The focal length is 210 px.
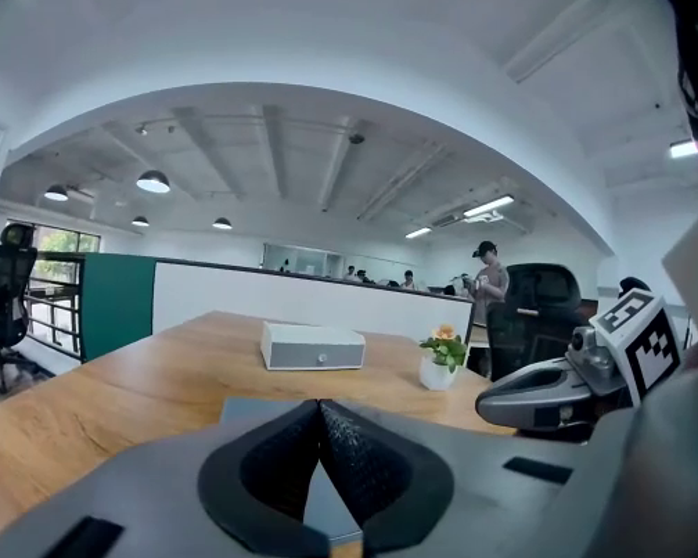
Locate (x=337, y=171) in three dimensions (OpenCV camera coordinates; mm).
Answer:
(-209, -2360, 4352)

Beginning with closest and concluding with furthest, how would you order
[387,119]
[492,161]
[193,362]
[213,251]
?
[193,362] < [387,119] < [492,161] < [213,251]

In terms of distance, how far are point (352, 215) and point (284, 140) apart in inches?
108.29

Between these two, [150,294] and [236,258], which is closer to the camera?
[150,294]

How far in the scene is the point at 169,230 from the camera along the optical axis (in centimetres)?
453.7

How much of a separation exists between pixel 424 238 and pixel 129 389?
684.9 cm

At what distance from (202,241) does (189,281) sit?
17.007 ft

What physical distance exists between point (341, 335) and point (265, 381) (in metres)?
0.240

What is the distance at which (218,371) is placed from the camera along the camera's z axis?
34.2 cm

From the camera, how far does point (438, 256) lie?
6.078 meters

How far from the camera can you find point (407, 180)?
4264 millimetres

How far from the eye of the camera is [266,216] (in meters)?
5.292

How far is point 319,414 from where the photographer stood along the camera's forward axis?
9.3 centimetres

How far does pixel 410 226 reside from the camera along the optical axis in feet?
20.438

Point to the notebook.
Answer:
[247,413]

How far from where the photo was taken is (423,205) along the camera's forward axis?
5.505 meters

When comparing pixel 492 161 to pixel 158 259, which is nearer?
pixel 158 259

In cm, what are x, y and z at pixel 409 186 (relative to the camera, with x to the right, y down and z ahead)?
(142.9, -216.6, 473.9)
